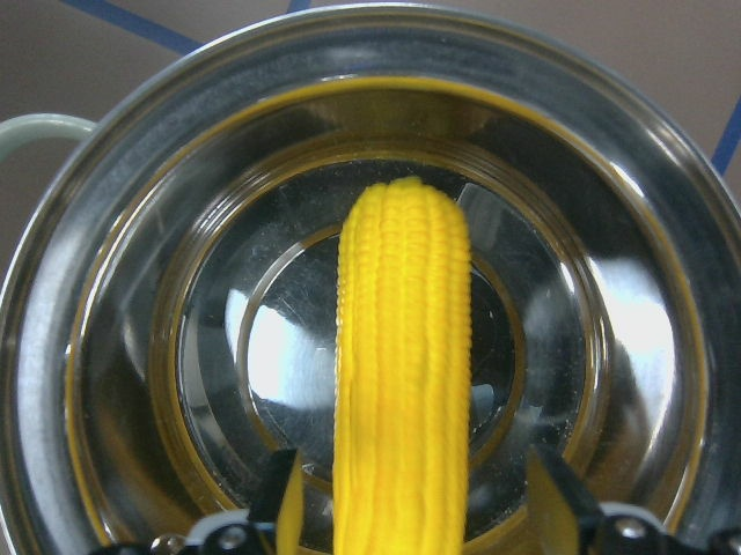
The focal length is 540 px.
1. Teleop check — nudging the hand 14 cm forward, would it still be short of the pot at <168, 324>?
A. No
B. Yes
A
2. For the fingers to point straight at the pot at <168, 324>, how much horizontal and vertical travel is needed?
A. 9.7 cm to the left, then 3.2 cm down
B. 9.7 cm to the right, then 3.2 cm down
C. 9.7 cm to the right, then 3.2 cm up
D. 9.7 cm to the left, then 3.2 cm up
D
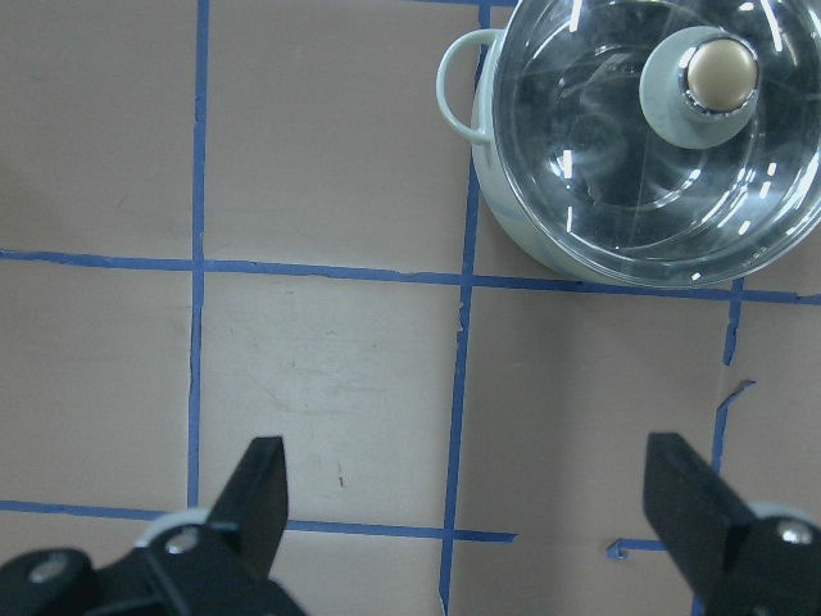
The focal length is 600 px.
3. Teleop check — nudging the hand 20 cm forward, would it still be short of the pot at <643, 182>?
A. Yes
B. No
A
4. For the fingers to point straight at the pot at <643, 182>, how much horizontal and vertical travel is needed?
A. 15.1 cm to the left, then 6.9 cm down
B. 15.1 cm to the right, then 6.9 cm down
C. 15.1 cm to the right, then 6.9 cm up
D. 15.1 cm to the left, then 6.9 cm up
C
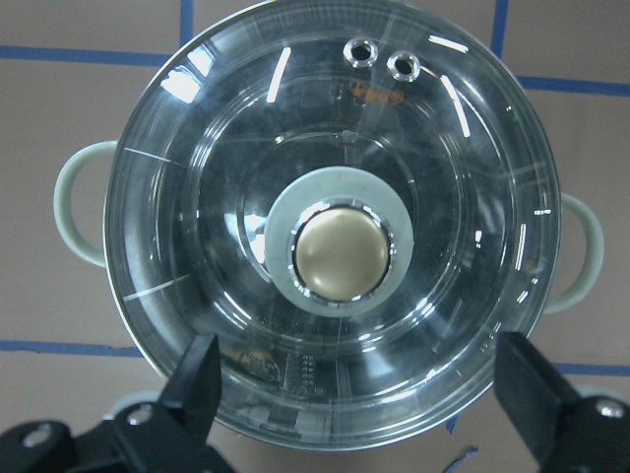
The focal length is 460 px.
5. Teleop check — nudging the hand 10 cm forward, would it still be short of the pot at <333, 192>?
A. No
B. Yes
A
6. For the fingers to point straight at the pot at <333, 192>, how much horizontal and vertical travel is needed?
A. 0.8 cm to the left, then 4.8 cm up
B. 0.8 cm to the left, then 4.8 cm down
A
